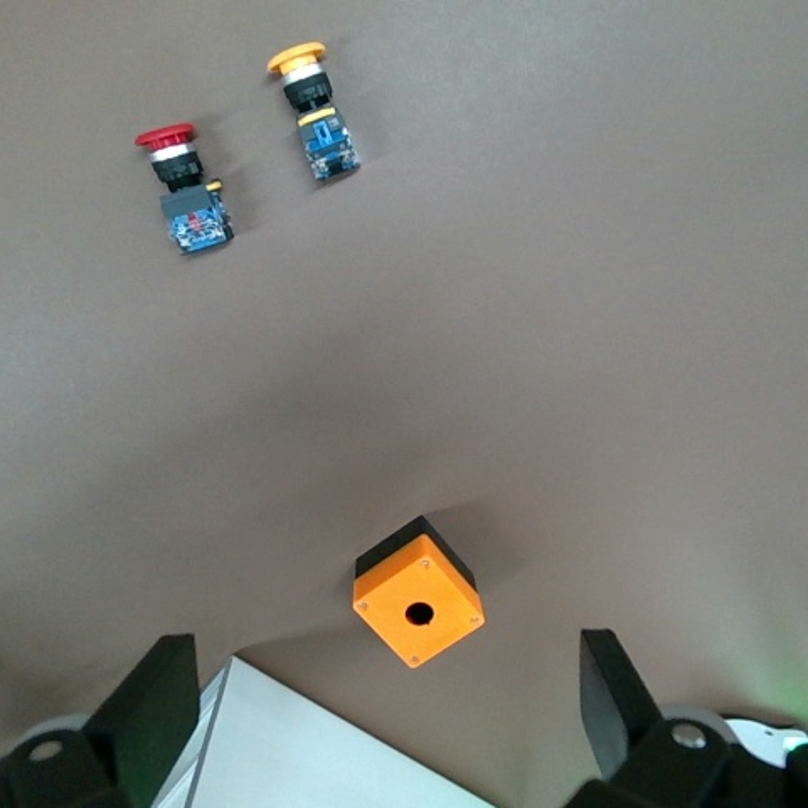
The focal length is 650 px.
Judging by the image, how wide do you think the orange box is? Tell me briefly.
Answer: It's about 8.7 centimetres across.
Of the red-capped button and the orange box, which sits deeper in the scene? Tell me briefly.
Answer: Looks like the orange box.
